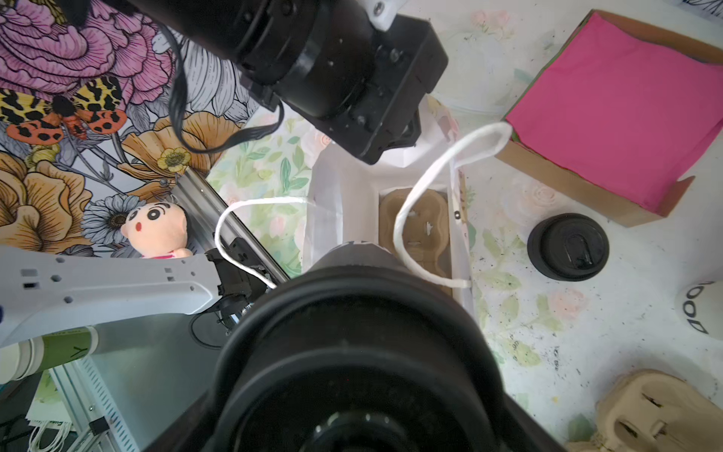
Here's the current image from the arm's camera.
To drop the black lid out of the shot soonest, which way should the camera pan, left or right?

Left.

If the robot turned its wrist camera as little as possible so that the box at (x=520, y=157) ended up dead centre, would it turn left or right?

Right.

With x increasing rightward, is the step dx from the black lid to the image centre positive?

No.

